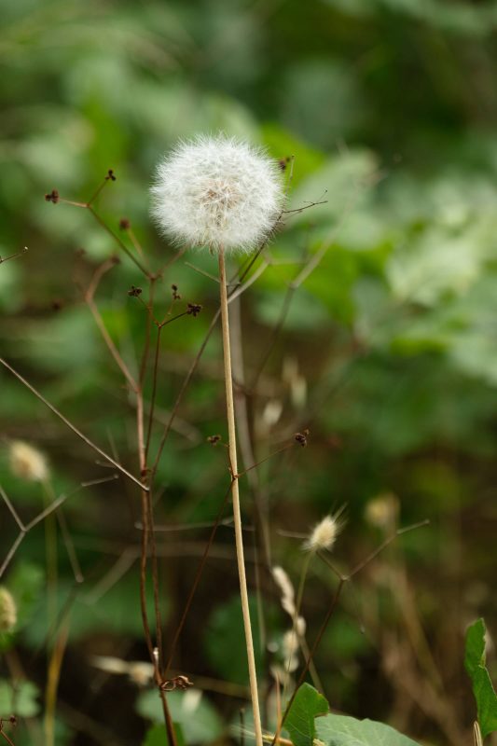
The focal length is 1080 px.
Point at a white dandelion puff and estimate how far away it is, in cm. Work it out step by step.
Pixel: (217, 194)
Endpoints: (152, 188), (283, 198)
Size in the image = sqrt((283 - 152)^2 + (198 - 188)^2) = 131 px
Actual size: about 4.5 cm
Distance from the camera = focal length * actual size / size in the image = 1080 * 4.5 / 131 = 37.1 cm
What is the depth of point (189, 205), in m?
0.367
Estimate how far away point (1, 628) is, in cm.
41.4
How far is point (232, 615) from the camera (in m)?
0.519
